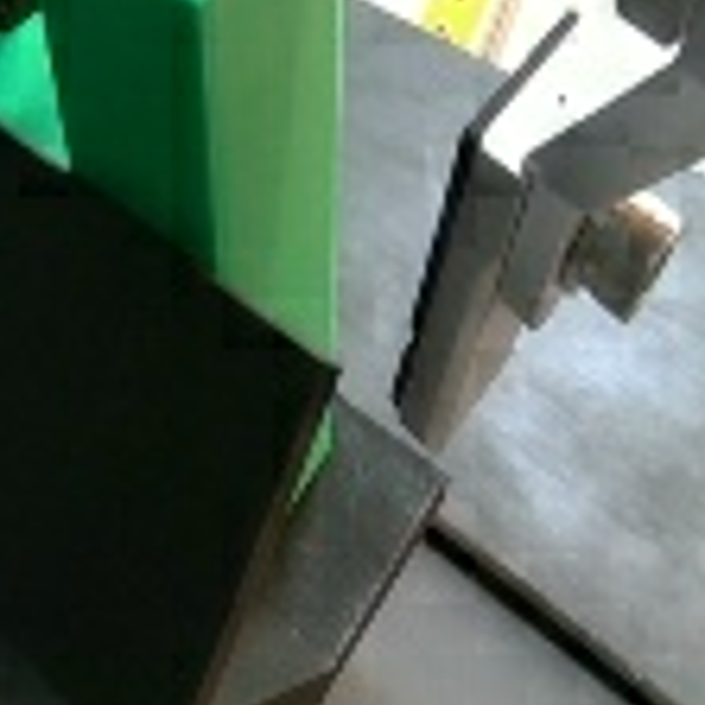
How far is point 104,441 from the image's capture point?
136 mm

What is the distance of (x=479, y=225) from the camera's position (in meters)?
0.107

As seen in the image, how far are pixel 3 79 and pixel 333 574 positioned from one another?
0.093 meters

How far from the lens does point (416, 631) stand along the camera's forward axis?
0.864 feet

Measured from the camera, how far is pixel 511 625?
0.333 m

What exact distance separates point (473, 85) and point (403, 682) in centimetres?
30.9

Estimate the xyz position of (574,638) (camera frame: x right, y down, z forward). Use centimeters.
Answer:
(7.1, 7.0, 34.4)

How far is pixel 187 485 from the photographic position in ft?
0.431

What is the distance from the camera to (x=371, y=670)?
22.1 centimetres

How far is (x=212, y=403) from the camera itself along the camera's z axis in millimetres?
131

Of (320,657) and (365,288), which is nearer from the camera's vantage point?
(320,657)

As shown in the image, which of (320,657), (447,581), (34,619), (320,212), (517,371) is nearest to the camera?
(34,619)

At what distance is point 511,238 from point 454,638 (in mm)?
189

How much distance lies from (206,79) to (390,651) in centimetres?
14.3

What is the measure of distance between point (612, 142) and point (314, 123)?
0.058 m

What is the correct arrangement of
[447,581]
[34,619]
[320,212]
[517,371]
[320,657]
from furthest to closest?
[517,371], [447,581], [320,657], [320,212], [34,619]

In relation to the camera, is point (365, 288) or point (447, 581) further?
point (365, 288)

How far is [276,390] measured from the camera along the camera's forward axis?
0.128 metres

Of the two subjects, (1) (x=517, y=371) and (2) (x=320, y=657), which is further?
(1) (x=517, y=371)

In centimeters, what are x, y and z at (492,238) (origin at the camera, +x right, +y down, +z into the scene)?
(1.4, -0.9, 10.7)

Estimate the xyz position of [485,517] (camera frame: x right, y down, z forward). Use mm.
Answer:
(45, 43, 360)

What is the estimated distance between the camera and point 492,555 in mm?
353

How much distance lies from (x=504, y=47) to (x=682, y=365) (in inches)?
8.47
